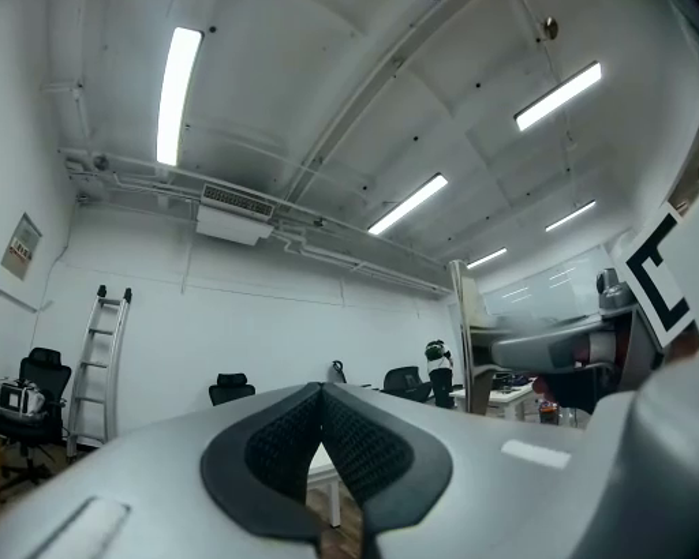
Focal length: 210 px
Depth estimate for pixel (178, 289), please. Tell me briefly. Estimated at 946 centimeters.
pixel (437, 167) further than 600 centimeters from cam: yep
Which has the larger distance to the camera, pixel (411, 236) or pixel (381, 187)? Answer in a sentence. That would be pixel (411, 236).
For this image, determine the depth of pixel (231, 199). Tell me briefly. Depth: 950 centimeters.
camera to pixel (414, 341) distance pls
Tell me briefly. Maybe 2139 centimeters.
